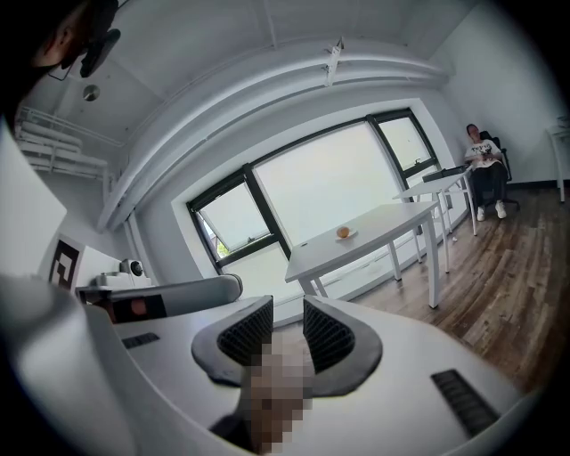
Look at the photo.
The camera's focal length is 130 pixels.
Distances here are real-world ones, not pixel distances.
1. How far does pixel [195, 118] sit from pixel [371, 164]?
1833 millimeters
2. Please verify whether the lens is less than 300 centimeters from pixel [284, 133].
Yes
